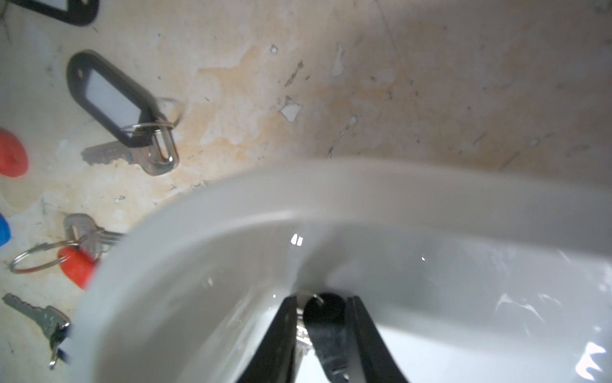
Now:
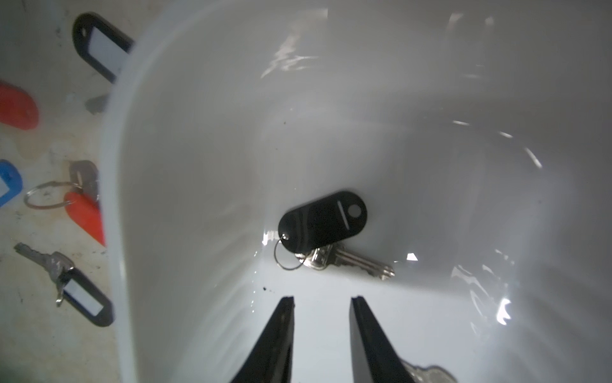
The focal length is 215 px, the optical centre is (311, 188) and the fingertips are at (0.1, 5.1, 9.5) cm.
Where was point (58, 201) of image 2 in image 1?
[51, 259]
